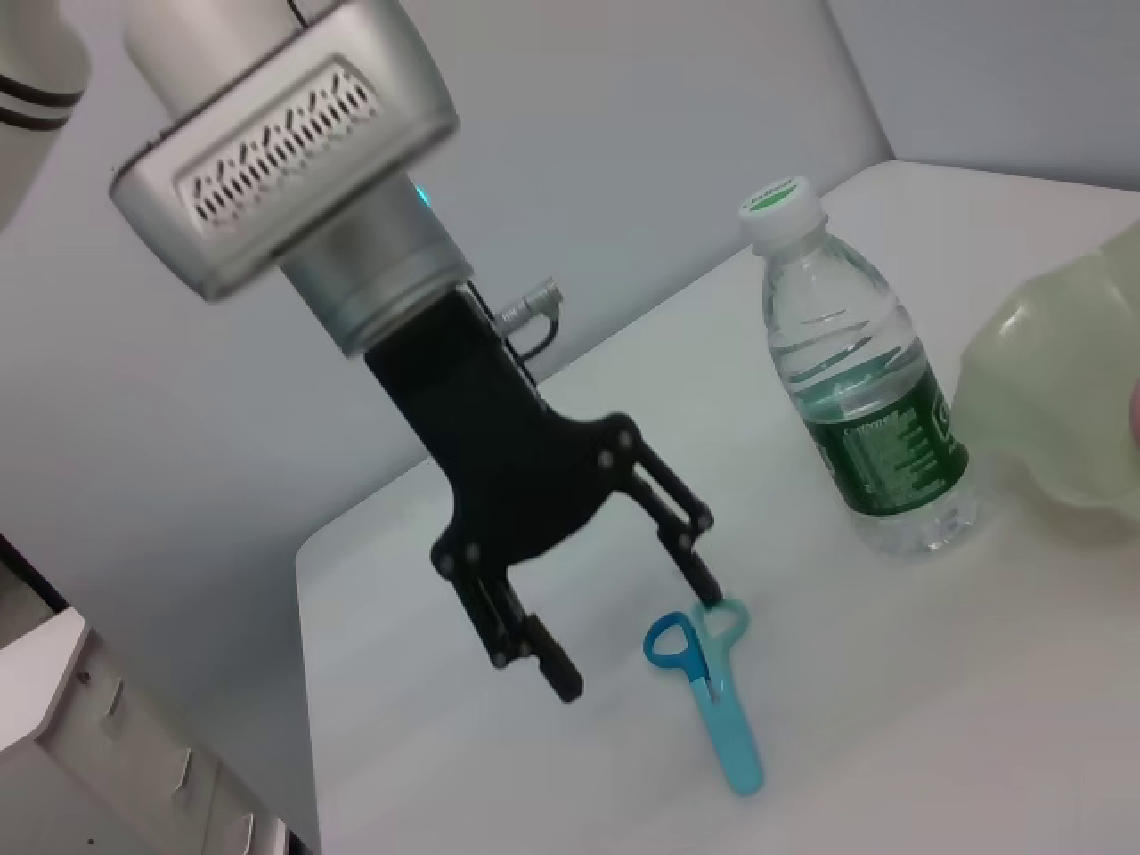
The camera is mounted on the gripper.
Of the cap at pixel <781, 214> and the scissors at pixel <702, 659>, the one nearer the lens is the cap.
